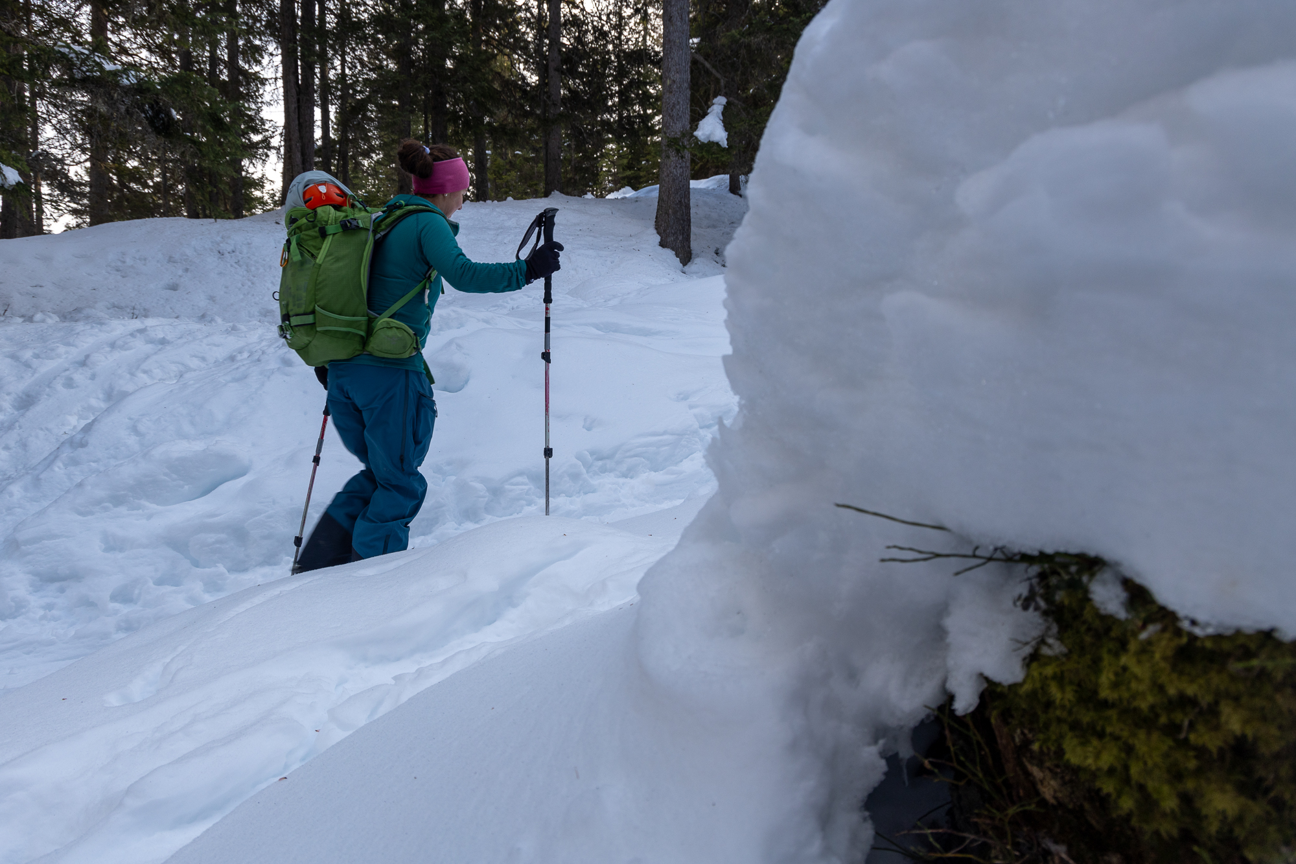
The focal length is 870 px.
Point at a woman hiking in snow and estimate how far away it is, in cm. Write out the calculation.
Position in the image: (402, 385)
Edges: (347, 560), (456, 152)
Apparent size = sqrt((456 - 347)**2 + (560 - 152)**2) = 422 px
Actual size ~ 158.7 cm
Distance from the camera = focal length * actual size / apparent size = 870 * 158.7 / 422 = 327.2 cm
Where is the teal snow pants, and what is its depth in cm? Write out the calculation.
Position in the image: (383, 452)
Edges: (381, 366), (381, 553)
Apparent size = 553 - 366 = 187 px
Actual size ~ 70.8 cm
Distance from the camera = focal length * actual size / apparent size = 870 * 70.8 / 187 = 329.4 cm
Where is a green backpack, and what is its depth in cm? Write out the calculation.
Position in the image: (339, 284)
Edges: (339, 208), (341, 358)
Apparent size = sqrt((341 - 339)**2 + (358 - 208)**2) = 150 px
Actual size ~ 54.4 cm
Distance from the camera = focal length * actual size / apparent size = 870 * 54.4 / 150 = 315.5 cm
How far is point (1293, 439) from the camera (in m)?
1.135
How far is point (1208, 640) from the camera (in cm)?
117.8
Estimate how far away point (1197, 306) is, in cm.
116.5
